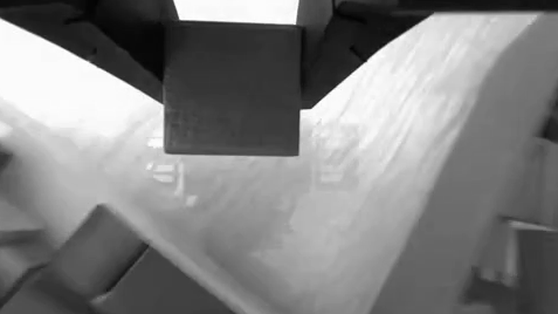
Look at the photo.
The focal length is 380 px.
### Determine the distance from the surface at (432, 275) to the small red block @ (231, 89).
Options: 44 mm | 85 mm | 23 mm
85 mm

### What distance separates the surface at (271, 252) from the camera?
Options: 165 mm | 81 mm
165 mm

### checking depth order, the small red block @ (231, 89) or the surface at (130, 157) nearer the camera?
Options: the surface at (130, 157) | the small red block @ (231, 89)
the small red block @ (231, 89)

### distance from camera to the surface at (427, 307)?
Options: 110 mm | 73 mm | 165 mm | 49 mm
110 mm

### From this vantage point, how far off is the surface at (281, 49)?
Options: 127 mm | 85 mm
85 mm

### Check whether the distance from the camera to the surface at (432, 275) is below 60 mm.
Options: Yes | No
No

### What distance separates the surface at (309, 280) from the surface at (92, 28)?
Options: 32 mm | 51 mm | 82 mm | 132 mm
132 mm

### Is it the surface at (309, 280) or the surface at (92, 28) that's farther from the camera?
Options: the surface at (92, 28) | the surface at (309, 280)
the surface at (309, 280)

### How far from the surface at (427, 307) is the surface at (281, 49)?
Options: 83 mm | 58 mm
83 mm

